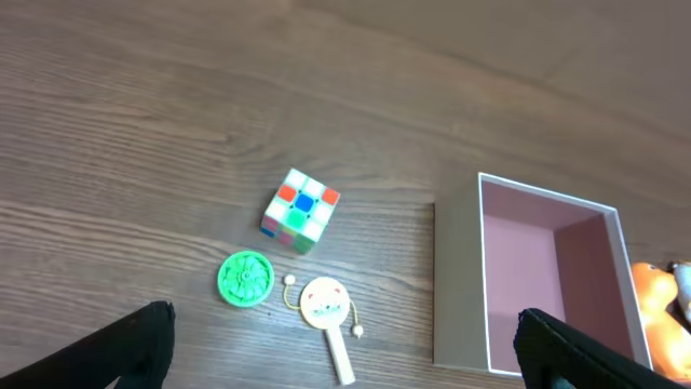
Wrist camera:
Edge to edge, the cube at [300, 209] spans 56 mm.
Comparing how far the cube at [300, 209] and the box at [531, 249] are from the camera, the nearer is the cube.
